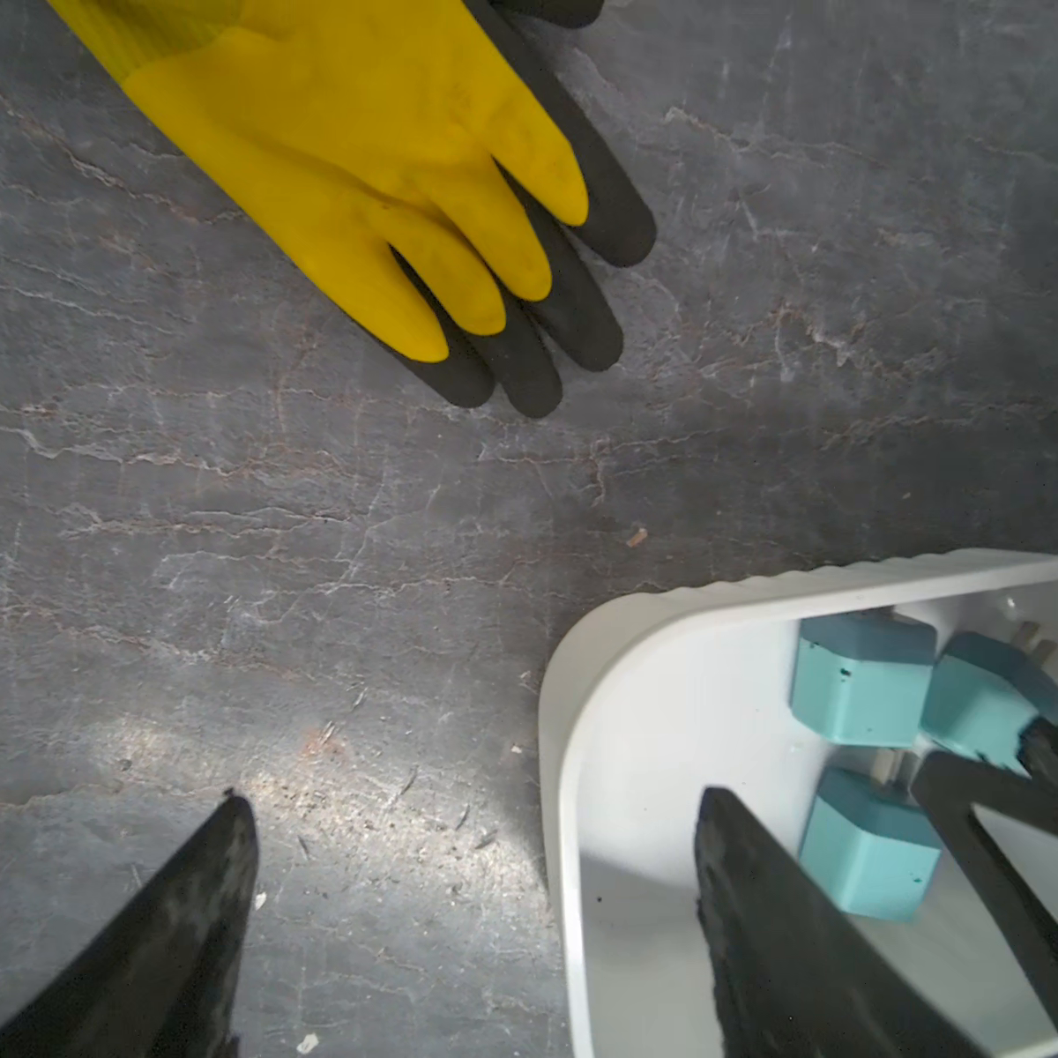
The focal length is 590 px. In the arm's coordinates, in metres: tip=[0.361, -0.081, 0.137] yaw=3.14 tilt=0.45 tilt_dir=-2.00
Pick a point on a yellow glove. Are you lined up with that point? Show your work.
Yellow glove: at (381, 122)
Where the gripper would land: (402, 642)
Gap right in the picture ≈ -0.006 m
Gap up in the picture ≈ 0.155 m
Picture right, in the arm's axes = (cos(yaw), sin(yaw)) = (cos(3.14), sin(3.14)) = (-1.000, 0.002)
Picture up, in the arm's axes = (-sin(yaw), cos(yaw)) = (-0.002, -1.000)
Move = gap right × picture right + gap up × picture up = -0.006 × (-1.000, 0.002) + 0.155 × (-0.002, -1.000) = (0.006, -0.155) m
Target = tip + move = (0.361, -0.081) + (0.006, -0.155) = (0.367, -0.236) m
Length of the move = √(0.006² + (-0.155)²) = 0.155 m
Lined up (within 0.02 m)? 0.155 ≥ 0.02, so no
